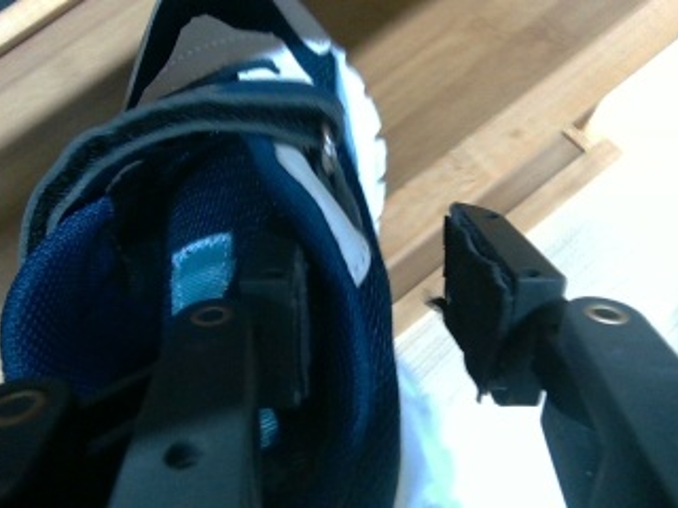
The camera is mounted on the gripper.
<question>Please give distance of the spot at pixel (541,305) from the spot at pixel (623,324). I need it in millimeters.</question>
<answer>14 mm</answer>
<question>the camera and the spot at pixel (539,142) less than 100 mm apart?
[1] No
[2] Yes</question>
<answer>1</answer>
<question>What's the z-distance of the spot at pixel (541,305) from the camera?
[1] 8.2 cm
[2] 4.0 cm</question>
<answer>1</answer>
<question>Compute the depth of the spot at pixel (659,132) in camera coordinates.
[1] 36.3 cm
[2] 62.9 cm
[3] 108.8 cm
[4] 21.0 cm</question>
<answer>1</answer>
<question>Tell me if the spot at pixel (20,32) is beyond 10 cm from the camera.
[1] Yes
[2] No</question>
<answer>1</answer>
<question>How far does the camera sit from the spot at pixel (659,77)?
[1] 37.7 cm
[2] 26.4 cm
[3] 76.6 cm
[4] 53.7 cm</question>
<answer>1</answer>
